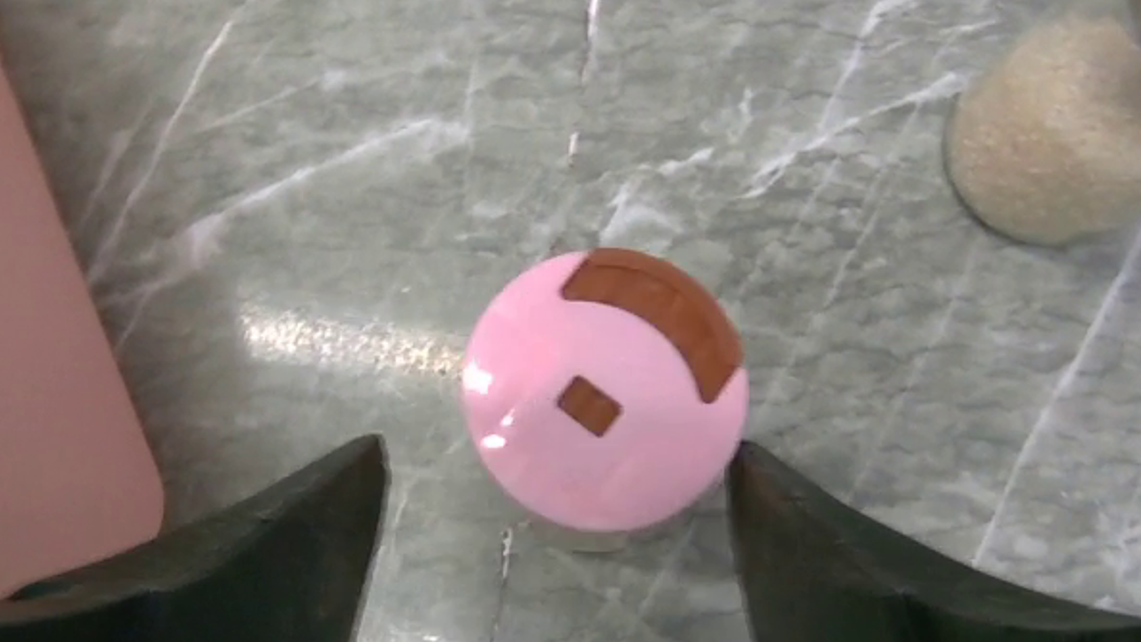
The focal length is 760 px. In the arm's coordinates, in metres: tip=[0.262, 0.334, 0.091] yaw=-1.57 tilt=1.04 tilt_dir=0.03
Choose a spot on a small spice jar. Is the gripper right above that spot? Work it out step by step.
Small spice jar: pixel (1061, 139)
Where the gripper would land: (552, 458)
Offset right in the image ≈ 0.126 m
Offset up in the image ≈ 0.083 m
Image right, in the arm's axes = (cos(yaw), sin(yaw)) = (cos(-1.57), sin(-1.57)) = (0.001, -1.000)
Image up, in the arm's axes = (-sin(yaw), cos(yaw)) = (1.000, 0.001)
Move = offset right · image right + offset up · image up = 0.126 · (0.001, -1.000) + 0.083 · (1.000, 0.001) = (0.083, -0.126) m
Target = tip + move = (0.262, 0.334) + (0.083, -0.126) = (0.345, 0.208) m
Length of the move = √(0.083² + (-0.126)²) = 0.151 m
Lined up (within 0.02 m)? 0.151 ≥ 0.02, so no
